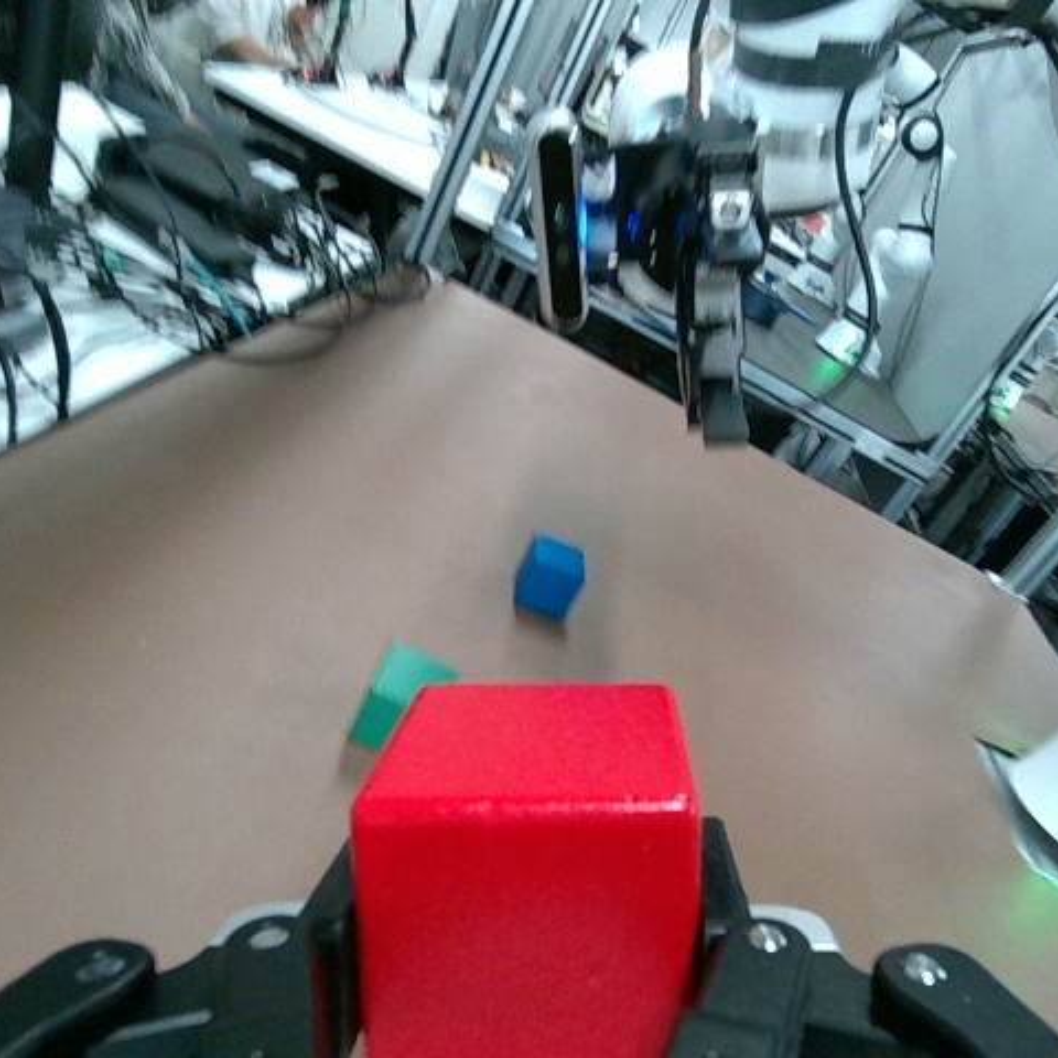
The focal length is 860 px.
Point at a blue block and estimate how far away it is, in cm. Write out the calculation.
Pixel: (549, 574)
Edge pixels: (536, 616), (564, 542)
Size in pixels = √((564 − 536)² + (616 − 542)²) = 79 px
Real size ≈ 7.1 cm
Distance = focal length × real size ÷ size in pixels = 860 × 7.1 ÷ 79 = 77.3 cm
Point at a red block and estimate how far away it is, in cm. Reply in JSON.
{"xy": [525, 871], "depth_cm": 11.7}
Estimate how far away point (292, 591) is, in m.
0.635
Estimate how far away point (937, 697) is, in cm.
102.8
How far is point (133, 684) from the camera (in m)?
0.501
